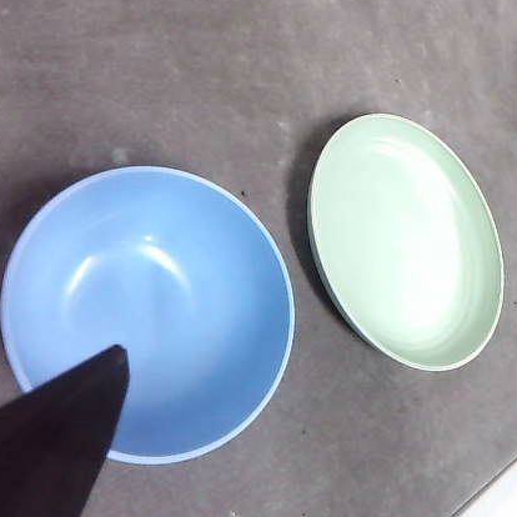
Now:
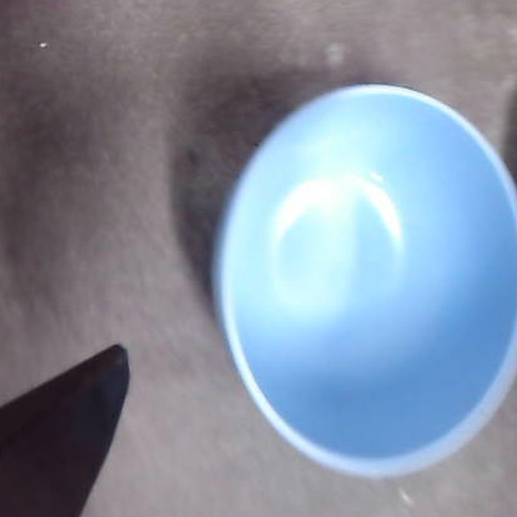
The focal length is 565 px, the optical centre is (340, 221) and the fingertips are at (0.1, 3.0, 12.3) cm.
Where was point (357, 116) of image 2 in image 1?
[123, 193]
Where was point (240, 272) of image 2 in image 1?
[29, 330]
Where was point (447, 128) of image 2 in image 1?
[205, 195]
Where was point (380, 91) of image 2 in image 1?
[140, 170]
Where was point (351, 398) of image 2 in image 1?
[153, 420]
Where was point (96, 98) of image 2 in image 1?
out of view
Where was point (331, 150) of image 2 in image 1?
[106, 225]
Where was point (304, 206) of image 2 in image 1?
[90, 273]
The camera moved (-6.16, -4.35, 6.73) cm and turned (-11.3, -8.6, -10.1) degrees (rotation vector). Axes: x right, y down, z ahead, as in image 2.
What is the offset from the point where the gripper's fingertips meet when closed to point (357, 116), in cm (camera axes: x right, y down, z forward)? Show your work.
In image 1: (123, 193)
Lens distortion: small
Without the rotation = (123, 193) rotated by (11.3, 8.6, 10.1) degrees = (228, 52)
Shift in x = 228 - 357 = -129 px
Pixels from centre = 228 - 340 = -112 px
Depth = (focal length * move right - pixels from centre * move ahead) / shift = (565 * (-6.16) - (-112) * 6.73) / (-129) = (-3480.4 - (-753.76)) / (-129) = -2726.64 / (-129) = 21.1 cm
Right of the camera = (x - centre x) * depth / focal length = (357 - 340) * 21.1 / 565 = 0.6 cm
Down from the camera = (y - centre y) * depth / focal length = (116 - 221) * 21.1 / 565 = -3.9 cm
Offset = (right, down, depth) - fingertips = (0.6, -3.9, 21.1) - (0.1, 3.0, 12.3) = (0.5, -6.9, 8.8) cm
Between the fingers? no
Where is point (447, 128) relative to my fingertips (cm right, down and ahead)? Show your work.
In image 1: (205, 195)
Lens distortion: small
Without the rotation = (205, 195) rotated by (11.3, 8.6, 10.1) degrees = (306, 67)
Shift in x = 306 - 447 = -141 px
Pixels from centre = 306 - 340 = -34 px
Depth = (focal length * move right - pixels from centre * move ahead) / shift = (565 * (-6.16) - (-34) * 6.73) / (-141) = (-3480.4 - (-228.82)) / (-141) = -3251.58 / (-141) = 23.1 cm
Right of the camera = (x - centre x) * depth / focal length = (447 - 340) * 23.1 / 565 = 4.4 cm
Down from the camera = (y - centre y) * depth / focal length = (128 - 221) * 23.1 / 565 = -3.8 cm
Offset = (right, down, depth) - fingertips = (4.4, -3.8, 23.1) - (0.1, 3.0, 12.3) = (4.3, -6.8, 10.8) cm
Between the fingers? no
